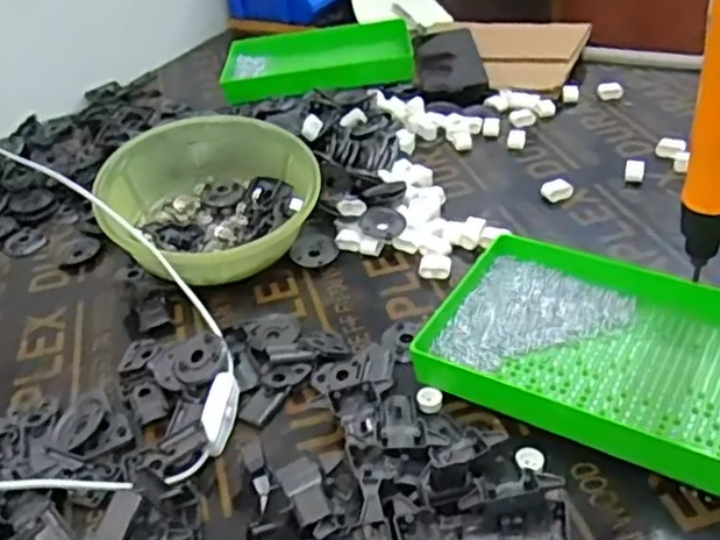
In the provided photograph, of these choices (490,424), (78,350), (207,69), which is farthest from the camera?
(207,69)

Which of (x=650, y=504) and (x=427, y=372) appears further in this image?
(x=427, y=372)

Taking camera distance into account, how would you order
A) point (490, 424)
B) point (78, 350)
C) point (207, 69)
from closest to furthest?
point (490, 424) < point (78, 350) < point (207, 69)

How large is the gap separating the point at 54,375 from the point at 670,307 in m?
0.459

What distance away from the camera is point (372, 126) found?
79.9 cm

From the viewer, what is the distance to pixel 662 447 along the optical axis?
43.1 cm

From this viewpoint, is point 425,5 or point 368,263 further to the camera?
point 425,5

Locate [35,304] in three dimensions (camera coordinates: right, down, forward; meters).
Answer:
(-0.288, 0.030, 0.665)

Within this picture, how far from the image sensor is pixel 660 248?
0.636 meters

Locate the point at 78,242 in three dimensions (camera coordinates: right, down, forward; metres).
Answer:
(-0.272, -0.026, 0.725)

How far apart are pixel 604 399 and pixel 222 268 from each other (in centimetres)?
31.1

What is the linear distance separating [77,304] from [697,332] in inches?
18.95

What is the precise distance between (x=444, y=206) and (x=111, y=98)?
53.2 centimetres

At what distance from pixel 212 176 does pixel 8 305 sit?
22.0 cm

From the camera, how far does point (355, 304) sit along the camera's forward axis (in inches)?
24.14

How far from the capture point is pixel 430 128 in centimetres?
83.2

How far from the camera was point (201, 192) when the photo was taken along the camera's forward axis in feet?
2.370

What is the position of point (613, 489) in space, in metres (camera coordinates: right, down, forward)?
(0.150, 0.130, 0.450)

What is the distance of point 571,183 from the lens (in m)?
0.716

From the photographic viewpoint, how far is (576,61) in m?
0.935

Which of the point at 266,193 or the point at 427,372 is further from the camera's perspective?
the point at 266,193

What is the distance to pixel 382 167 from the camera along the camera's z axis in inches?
30.38

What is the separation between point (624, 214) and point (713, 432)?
26.8 centimetres
